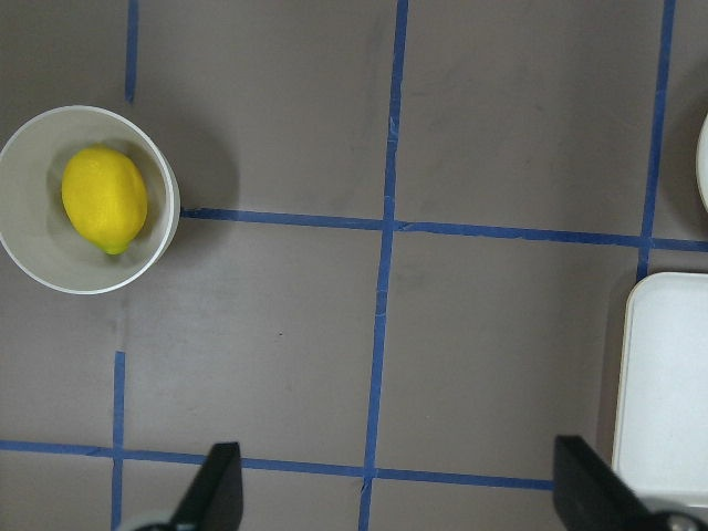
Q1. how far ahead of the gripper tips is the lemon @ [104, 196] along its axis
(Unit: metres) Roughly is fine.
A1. ~0.27m

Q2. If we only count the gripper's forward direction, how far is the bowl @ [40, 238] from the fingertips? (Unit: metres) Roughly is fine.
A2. ~0.29m

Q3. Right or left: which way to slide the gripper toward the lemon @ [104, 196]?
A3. Left

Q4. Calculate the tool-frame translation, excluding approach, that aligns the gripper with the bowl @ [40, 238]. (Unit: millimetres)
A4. Left 285mm; up 49mm

